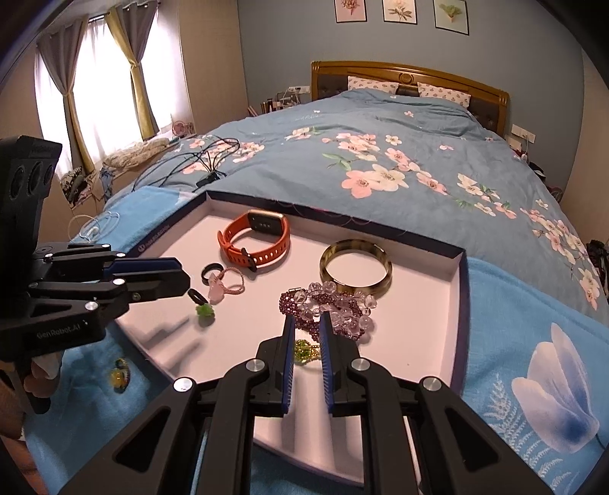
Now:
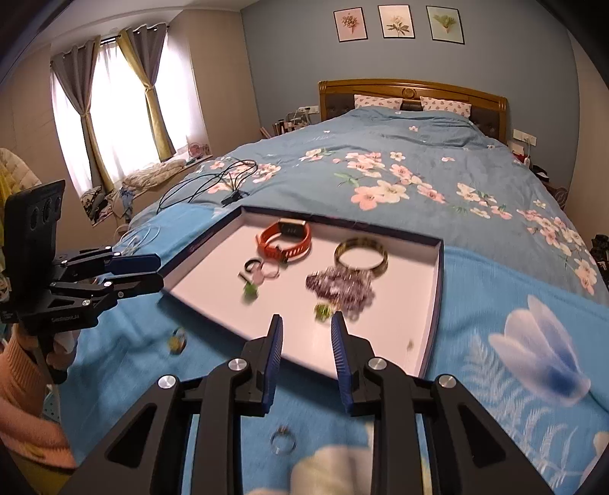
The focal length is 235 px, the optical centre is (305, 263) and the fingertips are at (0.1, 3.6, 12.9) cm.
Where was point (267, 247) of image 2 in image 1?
[231, 248]
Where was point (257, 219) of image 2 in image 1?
[225, 208]
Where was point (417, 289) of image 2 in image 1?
[431, 316]
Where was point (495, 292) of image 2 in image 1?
[519, 320]
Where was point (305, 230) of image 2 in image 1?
[282, 226]
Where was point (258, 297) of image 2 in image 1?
[215, 322]
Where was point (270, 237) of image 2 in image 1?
[236, 234]
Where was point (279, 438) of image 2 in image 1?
out of view
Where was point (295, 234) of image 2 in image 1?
[269, 230]
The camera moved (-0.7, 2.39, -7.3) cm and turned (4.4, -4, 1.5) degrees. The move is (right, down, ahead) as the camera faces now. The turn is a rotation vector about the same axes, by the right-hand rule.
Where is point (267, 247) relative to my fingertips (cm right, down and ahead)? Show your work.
In image 1: (231, 248)
Lens distortion: small
Without the rotation = (231, 248) rotated by (-4.4, 4, -1.5) degrees = (249, 268)
Parallax in y = 268 - 247 = 21 px
Pixels from centre = 268 - 263 = 5 px
Depth = (focal length * move down - pixels from centre * move ahead) / parallax = (235 * 2.39 - 5 * (-7.3)) / 21 = (561.65 - (-36.5)) / 21 = 598.15 / 21 = 28.5 cm
Right of the camera = (x - centre x) * depth / focal length = (267 - 305) * 28.5 / 235 = -4.6 cm
Down from the camera = (y - centre y) * depth / focal length = (247 - 263) * 28.5 / 235 = -1.9 cm
Offset = (right, down, depth) - fingertips = (-4.6, -1.9, 28.5) - (0.1, 3.6, 12.9) = (-4.7, -5.5, 15.6) cm
Would closing now pinch that exact spot? no
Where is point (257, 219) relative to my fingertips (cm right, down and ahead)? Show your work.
In image 1: (225, 208)
Lens distortion: too large to triangulate
Estimated depth ~ 35.0 cm
Right of the camera ~ -7.3 cm
Down from the camera ~ -6.8 cm
Offset = (right, down, depth) - fingertips = (-7.3, -6.8, 35.0) - (0.1, 3.6, 12.9) = (-7.4, -10.4, 22.1) cm
Would closing now pinch that exact spot? no
